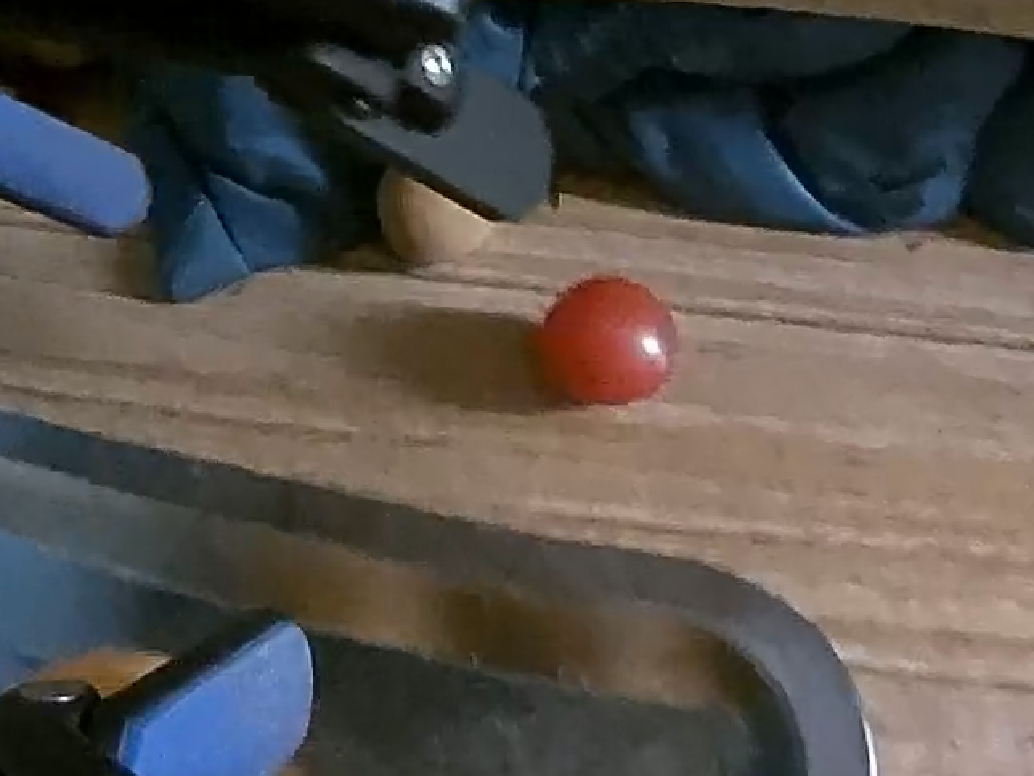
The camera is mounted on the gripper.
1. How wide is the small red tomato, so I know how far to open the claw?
~2.5 centimeters
